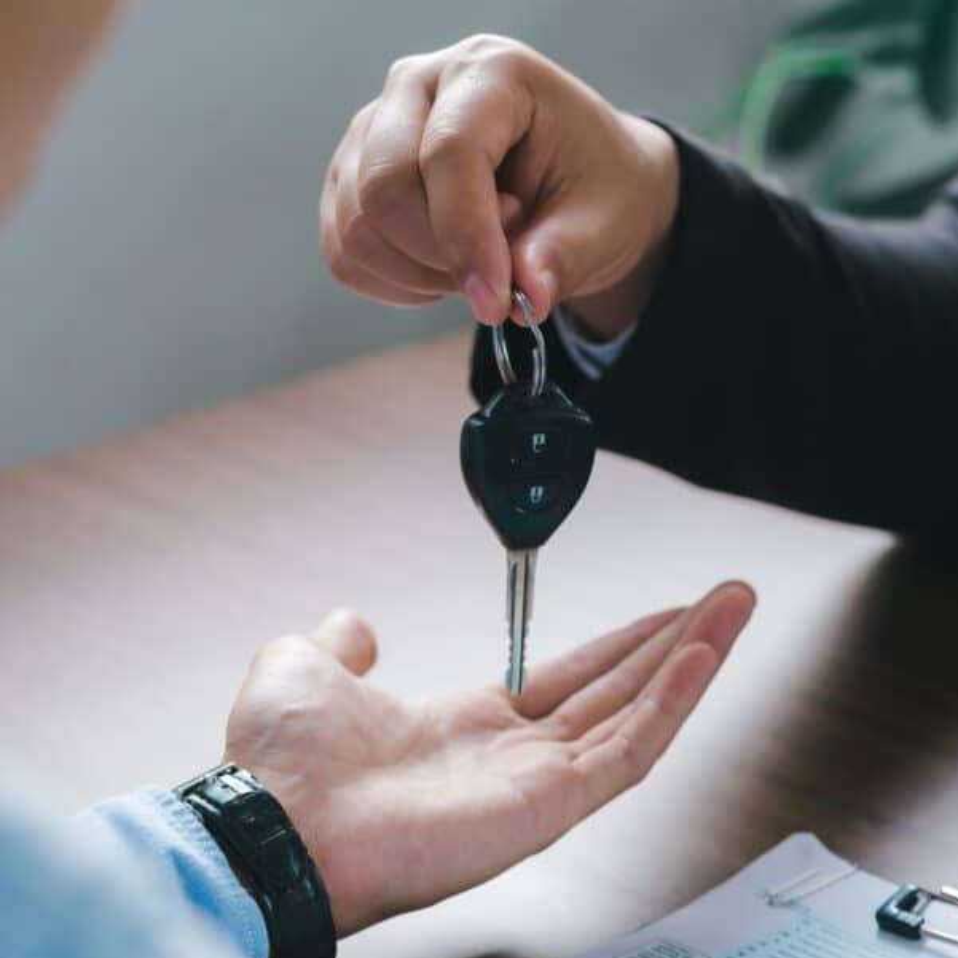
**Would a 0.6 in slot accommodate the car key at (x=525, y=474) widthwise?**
no

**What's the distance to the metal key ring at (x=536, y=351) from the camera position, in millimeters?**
~767 mm

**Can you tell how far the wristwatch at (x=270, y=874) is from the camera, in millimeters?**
~701 mm

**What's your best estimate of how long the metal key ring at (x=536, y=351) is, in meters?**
~0.030 m

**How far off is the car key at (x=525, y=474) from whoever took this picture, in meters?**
~0.745 m

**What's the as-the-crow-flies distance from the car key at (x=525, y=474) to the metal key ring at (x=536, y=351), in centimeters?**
~4.0 cm

